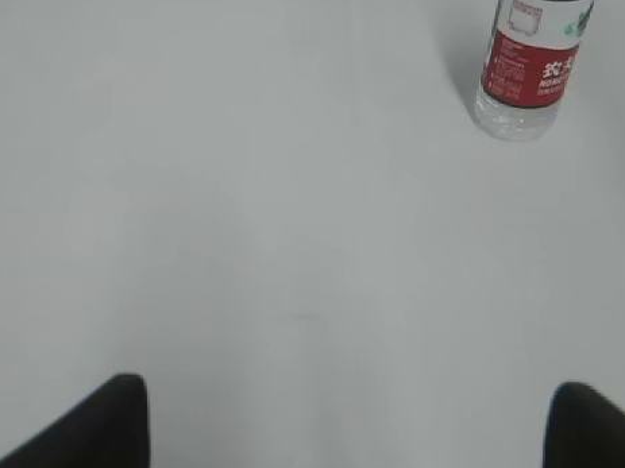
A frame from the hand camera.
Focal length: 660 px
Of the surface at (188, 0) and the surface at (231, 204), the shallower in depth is the surface at (231, 204).
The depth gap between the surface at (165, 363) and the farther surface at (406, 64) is 17.2 centimeters.
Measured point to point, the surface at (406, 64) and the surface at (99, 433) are 48.1 centimeters apart.
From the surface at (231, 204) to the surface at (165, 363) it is 12.0 centimeters.
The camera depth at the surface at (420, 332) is 37.2 centimeters.
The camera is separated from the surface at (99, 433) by 9.8 centimeters.
